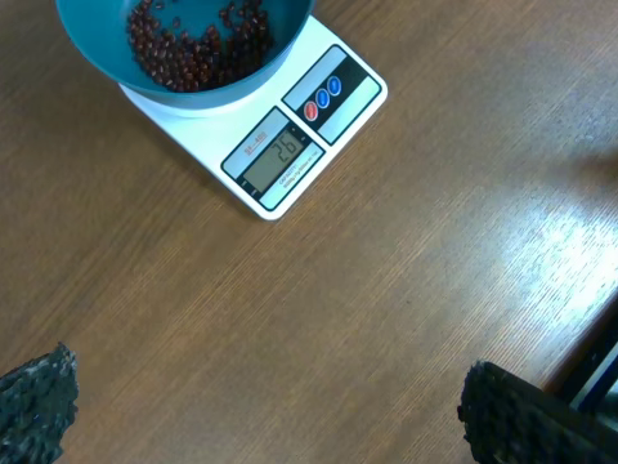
### In terms of depth, which comes first from the camera: the surface at x=511, y=352 or the surface at x=113, y=54?
The surface at x=113, y=54

### Compute the depth of the surface at x=177, y=143 in camera coordinates.
Around 35 cm

### What's the distance from my viewpoint to the surface at x=170, y=108?
Around 31 cm

### dist the surface at x=170, y=108 to the surface at x=511, y=352?
Around 33 cm

